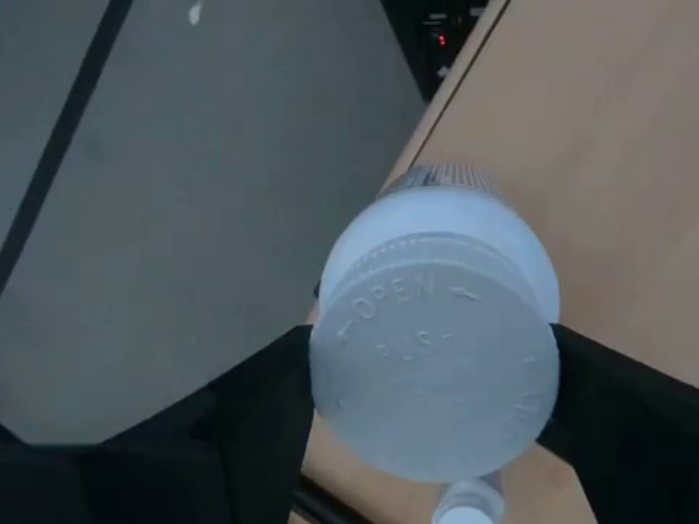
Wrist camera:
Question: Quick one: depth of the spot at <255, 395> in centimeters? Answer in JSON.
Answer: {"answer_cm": 7.3}

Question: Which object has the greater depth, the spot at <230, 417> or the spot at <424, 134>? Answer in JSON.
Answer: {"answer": "spot at <424, 134>"}

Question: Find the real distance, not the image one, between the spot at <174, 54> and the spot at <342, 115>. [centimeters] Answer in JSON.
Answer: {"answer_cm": 52.7}

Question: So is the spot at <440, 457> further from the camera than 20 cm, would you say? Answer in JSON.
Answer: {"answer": false}

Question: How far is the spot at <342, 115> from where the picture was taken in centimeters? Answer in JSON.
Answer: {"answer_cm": 123.2}

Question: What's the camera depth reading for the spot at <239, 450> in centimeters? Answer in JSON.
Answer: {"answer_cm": 6.6}

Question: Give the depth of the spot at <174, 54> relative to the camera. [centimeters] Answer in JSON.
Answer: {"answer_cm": 135.6}

